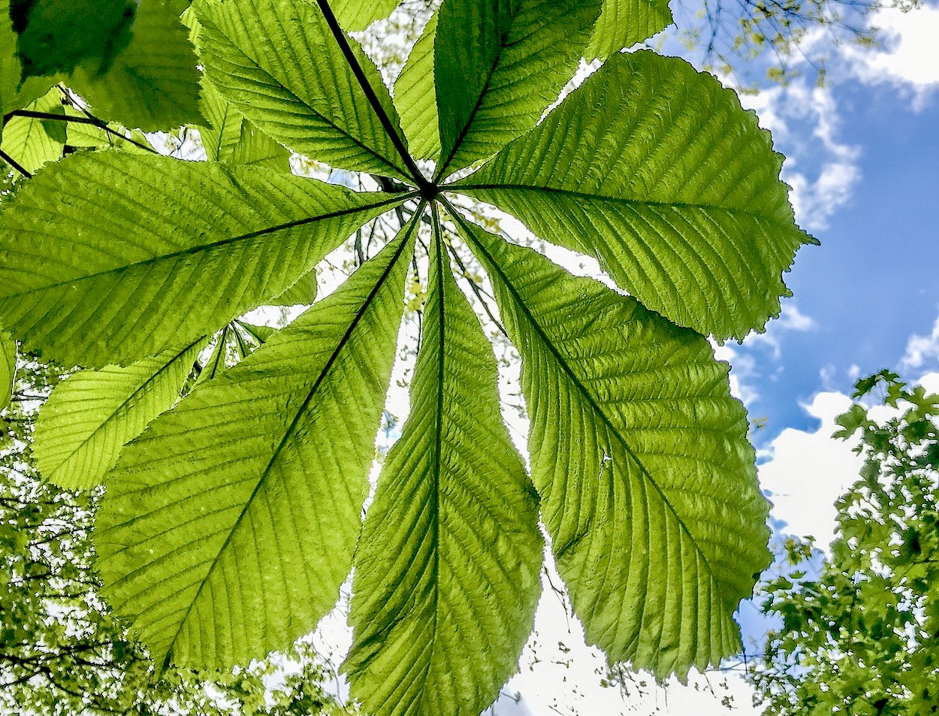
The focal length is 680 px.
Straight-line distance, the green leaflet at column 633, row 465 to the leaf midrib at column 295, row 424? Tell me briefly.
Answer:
roughly 122 millimeters
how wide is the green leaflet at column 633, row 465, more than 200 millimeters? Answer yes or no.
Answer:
no
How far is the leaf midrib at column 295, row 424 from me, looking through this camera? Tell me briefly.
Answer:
Its depth is about 242 millimeters.
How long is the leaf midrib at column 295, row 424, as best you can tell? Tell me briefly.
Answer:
About 199 millimeters.
